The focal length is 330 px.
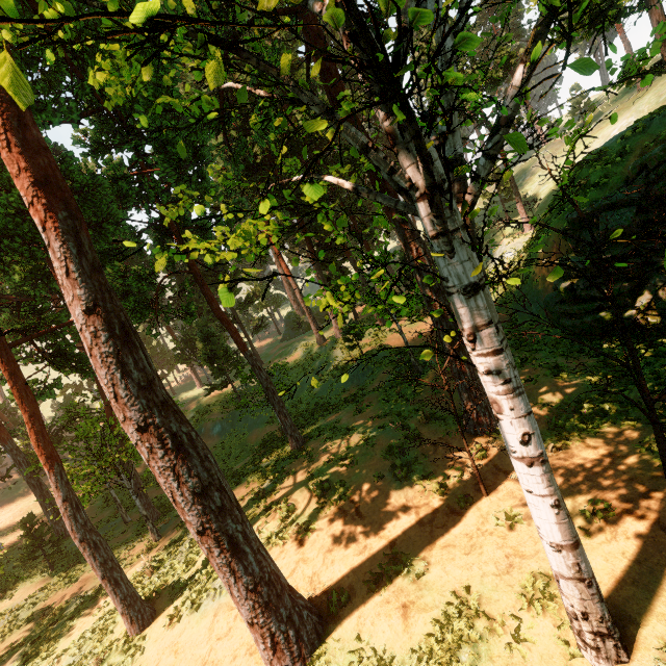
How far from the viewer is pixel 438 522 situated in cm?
959

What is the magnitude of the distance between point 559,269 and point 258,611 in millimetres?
8725

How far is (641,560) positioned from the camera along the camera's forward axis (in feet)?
21.4

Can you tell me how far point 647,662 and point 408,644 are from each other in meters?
4.00

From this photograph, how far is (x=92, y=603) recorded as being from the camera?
1455 centimetres

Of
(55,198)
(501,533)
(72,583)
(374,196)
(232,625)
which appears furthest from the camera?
(72,583)

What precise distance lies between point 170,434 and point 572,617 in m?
7.77

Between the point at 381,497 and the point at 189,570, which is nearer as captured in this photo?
the point at 381,497

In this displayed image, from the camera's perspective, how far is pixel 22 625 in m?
15.1

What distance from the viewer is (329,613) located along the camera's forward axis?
8320mm

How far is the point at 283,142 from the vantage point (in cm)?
260

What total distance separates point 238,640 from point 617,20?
42780 millimetres

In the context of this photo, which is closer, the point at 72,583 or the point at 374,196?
the point at 374,196

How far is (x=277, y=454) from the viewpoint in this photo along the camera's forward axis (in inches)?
727

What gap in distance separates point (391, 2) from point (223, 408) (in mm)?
36741

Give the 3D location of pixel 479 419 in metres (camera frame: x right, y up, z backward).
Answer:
(5.44, -3.23, -12.39)

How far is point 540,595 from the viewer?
21.9 feet

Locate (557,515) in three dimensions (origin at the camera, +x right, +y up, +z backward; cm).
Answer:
(345, -281, -512)

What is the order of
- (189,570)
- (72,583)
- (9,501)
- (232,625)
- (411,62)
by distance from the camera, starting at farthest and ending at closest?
(9,501)
(72,583)
(189,570)
(232,625)
(411,62)

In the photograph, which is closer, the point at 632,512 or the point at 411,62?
the point at 411,62

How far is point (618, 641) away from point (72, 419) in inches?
1281

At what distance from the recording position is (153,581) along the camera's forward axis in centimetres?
1340

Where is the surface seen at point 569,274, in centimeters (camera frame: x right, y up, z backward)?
(1217, 302, -1712)
